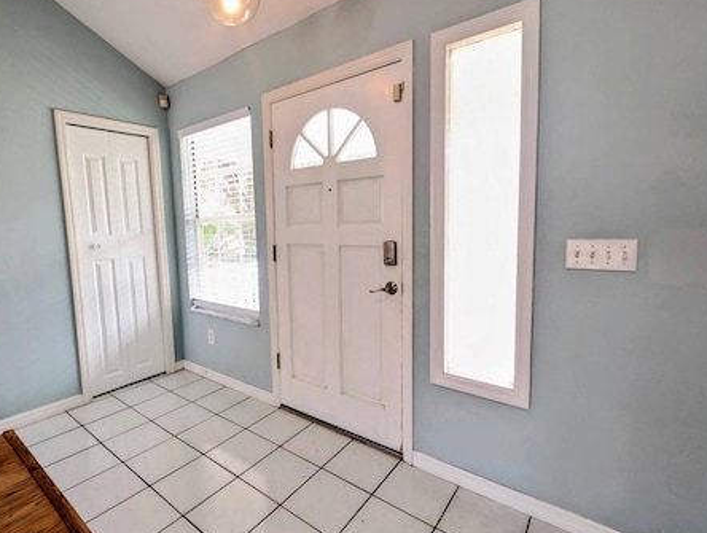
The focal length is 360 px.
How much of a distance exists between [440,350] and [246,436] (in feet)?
4.27

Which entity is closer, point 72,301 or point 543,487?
point 543,487

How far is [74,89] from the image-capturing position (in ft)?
7.53

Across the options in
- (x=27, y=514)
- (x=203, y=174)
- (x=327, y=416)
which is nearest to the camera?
(x=27, y=514)

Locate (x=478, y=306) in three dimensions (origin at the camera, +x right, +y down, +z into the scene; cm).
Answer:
(56, 18, 174)

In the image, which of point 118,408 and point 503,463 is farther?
point 118,408

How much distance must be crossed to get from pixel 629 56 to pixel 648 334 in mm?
985

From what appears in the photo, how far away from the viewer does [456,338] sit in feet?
5.92

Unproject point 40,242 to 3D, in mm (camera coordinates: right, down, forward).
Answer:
(-2146, -161, 2220)

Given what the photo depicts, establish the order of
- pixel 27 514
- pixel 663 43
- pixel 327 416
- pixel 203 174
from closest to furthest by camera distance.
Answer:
pixel 663 43, pixel 27 514, pixel 327 416, pixel 203 174

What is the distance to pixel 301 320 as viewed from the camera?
7.60ft

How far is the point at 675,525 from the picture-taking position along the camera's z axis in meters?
1.43

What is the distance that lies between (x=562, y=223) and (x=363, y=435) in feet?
4.99

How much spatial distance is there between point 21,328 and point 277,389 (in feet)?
5.76

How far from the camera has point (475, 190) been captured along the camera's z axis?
1.68m

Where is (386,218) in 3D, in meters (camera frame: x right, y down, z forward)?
(0.15, -0.25, 1.89)

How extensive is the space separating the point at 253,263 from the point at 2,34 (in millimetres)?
2117

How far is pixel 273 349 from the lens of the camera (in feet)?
8.11

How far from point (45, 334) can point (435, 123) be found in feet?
9.27

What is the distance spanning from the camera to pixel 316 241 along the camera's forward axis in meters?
2.16

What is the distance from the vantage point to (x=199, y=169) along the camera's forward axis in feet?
9.13

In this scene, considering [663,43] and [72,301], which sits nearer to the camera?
[663,43]

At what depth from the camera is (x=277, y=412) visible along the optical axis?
7.98 ft
